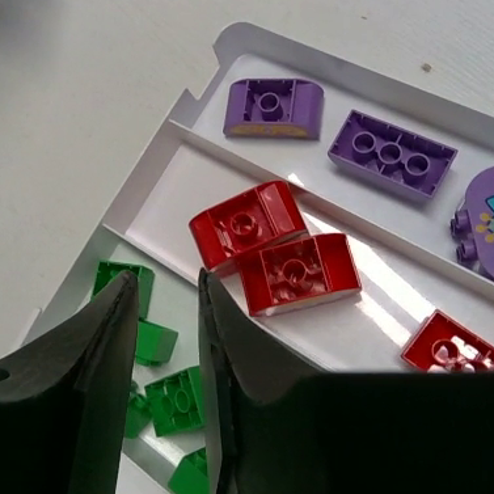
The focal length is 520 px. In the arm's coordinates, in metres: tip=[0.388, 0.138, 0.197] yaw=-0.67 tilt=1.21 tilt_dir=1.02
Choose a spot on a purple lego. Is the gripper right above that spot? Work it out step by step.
Purple lego: at (274, 108)
Where the gripper would land: (267, 337)
Offset right in the picture: about 0.015 m
Offset up in the picture: about 0.138 m
Picture right, in the arm's axes = (cos(yaw), sin(yaw)) = (cos(-0.67), sin(-0.67)) = (0.784, -0.621)
Picture up, in the arm's axes = (-sin(yaw), cos(yaw)) = (0.621, 0.784)
Move = offset right * picture right + offset up * picture up = 0.015 * (0.784, -0.621) + 0.138 * (0.621, 0.784) = (0.097, 0.099) m
New position = tip + move = (0.388, 0.138) + (0.097, 0.099) = (0.485, 0.237) m
Distance to move = sqrt(0.097^2 + 0.099^2) = 0.139 m
Lined up (within 0.02 m)? 0.139 >= 0.02, so no
